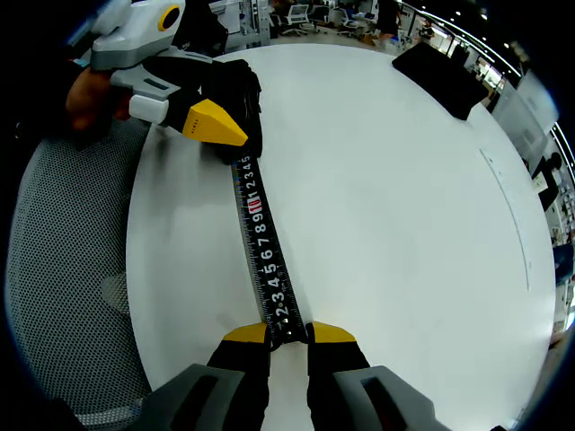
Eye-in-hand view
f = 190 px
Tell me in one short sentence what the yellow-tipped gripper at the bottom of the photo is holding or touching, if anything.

It is gripping the end of a black measuring tape.

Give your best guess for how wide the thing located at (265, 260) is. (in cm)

2.3

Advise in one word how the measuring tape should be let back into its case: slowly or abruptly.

slowly

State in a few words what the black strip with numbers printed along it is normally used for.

measuring lengths

